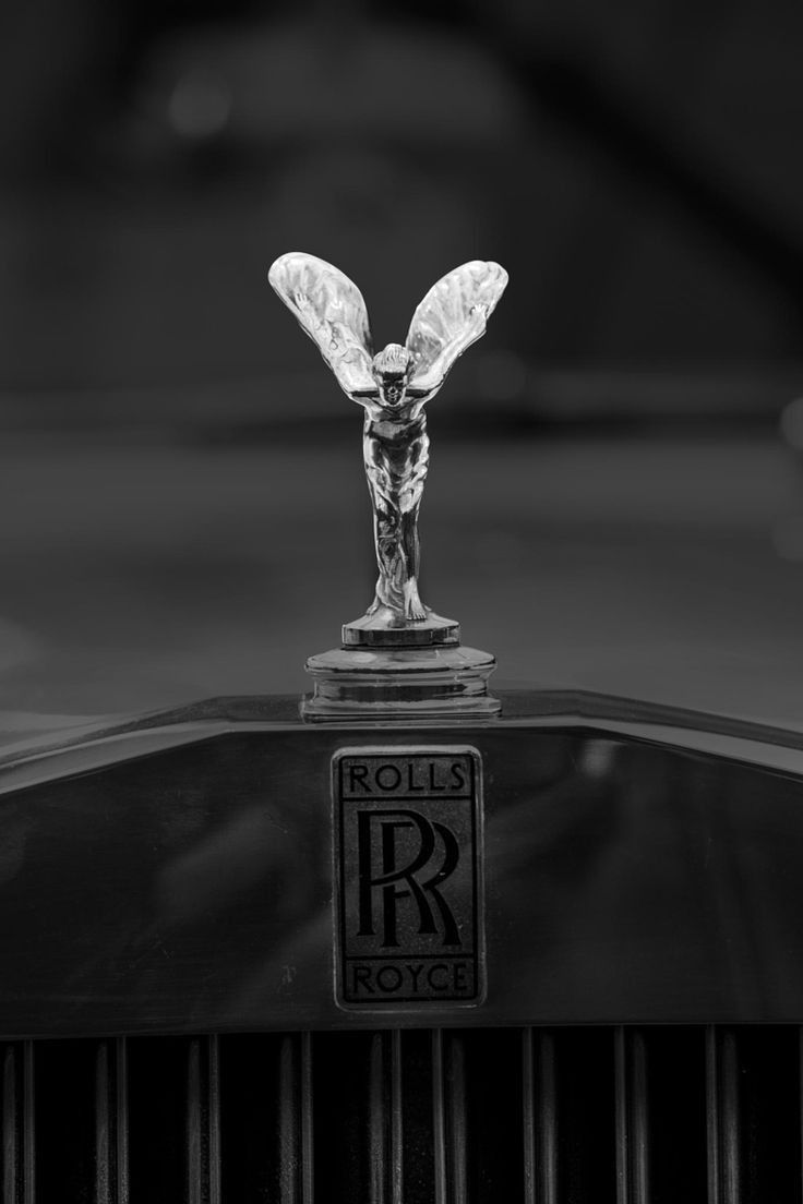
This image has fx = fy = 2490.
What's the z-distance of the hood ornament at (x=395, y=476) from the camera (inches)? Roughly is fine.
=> 22 in.
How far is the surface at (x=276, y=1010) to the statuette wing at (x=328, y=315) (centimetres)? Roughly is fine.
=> 15 cm.
